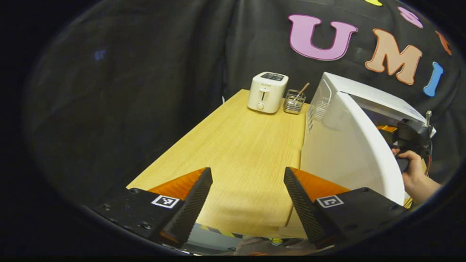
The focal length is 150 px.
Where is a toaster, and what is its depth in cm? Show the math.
Position in the image: (268, 92)
Opposite edges: (250, 88), (282, 96)
Size in the image = sqrt((282 - 250)^2 + (96 - 88)^2) = 33 px
Actual size ≈ 12.6 cm
Depth = focal length * actual size / size in the image = 150 * 12.6 / 33 = 57.3 cm
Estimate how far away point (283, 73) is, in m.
0.70
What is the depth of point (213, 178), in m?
0.30
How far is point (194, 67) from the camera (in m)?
0.56
